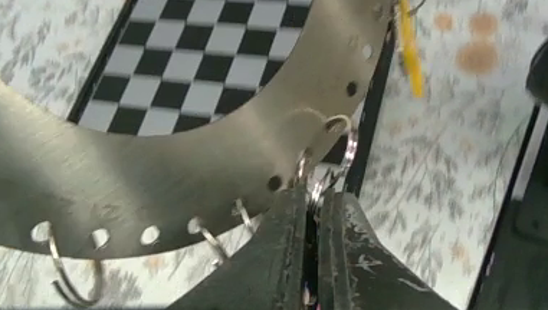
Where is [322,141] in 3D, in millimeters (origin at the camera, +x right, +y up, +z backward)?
(13, 4, -161)

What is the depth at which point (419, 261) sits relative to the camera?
0.502 m

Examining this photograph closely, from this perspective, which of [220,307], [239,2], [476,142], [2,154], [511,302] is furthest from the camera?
[239,2]

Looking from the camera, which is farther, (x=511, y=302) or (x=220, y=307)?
(x=511, y=302)

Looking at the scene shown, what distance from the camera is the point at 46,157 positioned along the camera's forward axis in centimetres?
13.4

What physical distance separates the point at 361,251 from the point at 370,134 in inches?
17.96

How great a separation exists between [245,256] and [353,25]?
0.086 m

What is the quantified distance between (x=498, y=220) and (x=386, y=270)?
447mm

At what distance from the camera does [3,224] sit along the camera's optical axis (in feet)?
0.435

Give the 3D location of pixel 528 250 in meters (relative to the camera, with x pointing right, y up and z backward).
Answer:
(0.204, -0.076, -0.480)

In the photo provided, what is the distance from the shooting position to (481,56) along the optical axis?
22.61 inches

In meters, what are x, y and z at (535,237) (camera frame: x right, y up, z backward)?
(0.209, -0.066, -0.477)

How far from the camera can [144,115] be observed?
62.9 centimetres

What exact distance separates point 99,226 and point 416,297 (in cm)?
8.1

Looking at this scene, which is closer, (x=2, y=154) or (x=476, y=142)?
(x=2, y=154)

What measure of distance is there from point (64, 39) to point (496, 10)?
48.9cm

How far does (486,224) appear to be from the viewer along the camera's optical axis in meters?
0.500

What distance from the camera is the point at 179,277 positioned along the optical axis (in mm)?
557

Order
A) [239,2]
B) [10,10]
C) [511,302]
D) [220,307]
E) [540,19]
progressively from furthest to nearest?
[10,10], [239,2], [540,19], [511,302], [220,307]

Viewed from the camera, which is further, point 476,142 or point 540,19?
point 540,19

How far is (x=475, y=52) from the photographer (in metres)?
0.579

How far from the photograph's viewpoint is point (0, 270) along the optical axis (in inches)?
24.17

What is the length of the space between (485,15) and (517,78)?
3.20 inches
